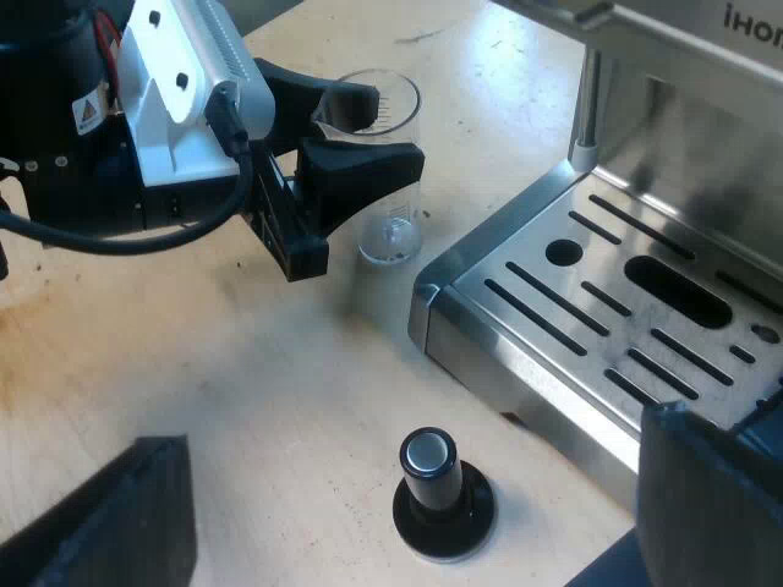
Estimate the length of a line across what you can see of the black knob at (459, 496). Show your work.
Physical span ~ 4.8 cm
Opposite edges: (397, 488), (495, 501)
Apparent span = sqrt((495 - 397)**2 + (501 - 488)**2) = 99 px
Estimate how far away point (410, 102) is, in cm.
40.1
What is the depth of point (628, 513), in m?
0.357
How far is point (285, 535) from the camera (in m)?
0.379
